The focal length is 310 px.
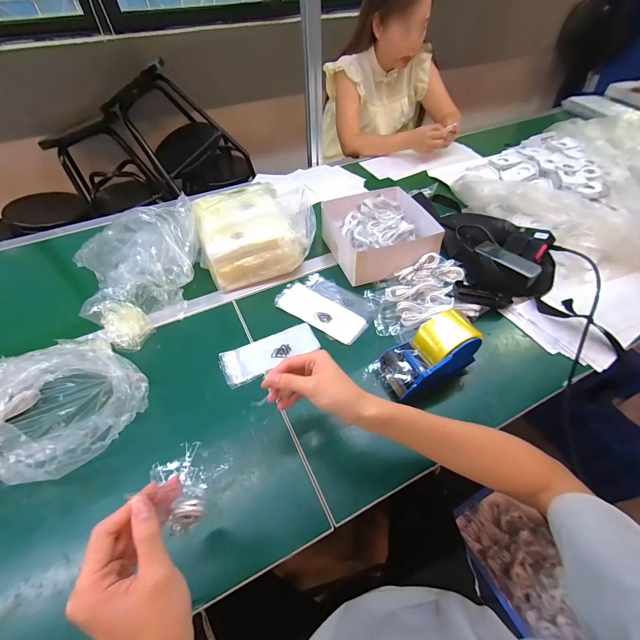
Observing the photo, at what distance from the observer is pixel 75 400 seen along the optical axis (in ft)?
1.712

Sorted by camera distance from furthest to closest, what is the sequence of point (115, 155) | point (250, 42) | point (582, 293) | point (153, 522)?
point (115, 155) > point (250, 42) > point (582, 293) > point (153, 522)

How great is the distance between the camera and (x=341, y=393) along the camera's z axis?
0.376 m

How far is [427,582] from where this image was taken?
0.571 meters

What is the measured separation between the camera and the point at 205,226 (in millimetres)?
652

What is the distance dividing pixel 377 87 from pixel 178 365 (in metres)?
1.234

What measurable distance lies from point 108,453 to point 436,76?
1.511 meters

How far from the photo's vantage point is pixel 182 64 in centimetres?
136.4

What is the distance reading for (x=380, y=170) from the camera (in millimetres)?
1019

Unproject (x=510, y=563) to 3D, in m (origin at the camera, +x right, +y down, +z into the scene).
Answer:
(0.588, 0.752, 0.969)

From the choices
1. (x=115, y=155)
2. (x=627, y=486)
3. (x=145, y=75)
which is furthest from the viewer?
(x=115, y=155)

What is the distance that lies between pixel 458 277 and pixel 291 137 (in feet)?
4.221

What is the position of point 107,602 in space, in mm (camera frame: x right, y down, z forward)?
(-153, 203, 226)

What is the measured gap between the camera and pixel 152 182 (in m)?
1.405

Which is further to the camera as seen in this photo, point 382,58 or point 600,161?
point 382,58

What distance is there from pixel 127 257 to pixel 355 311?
0.469 m

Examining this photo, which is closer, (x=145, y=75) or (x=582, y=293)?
(x=582, y=293)

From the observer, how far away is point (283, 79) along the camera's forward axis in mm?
1409

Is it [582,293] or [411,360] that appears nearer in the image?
[411,360]

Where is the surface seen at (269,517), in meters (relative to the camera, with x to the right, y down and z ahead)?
(-0.066, 0.258, 0.409)

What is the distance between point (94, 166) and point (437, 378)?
68.64 inches

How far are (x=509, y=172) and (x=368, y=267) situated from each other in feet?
1.821

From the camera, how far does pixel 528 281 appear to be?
0.612m
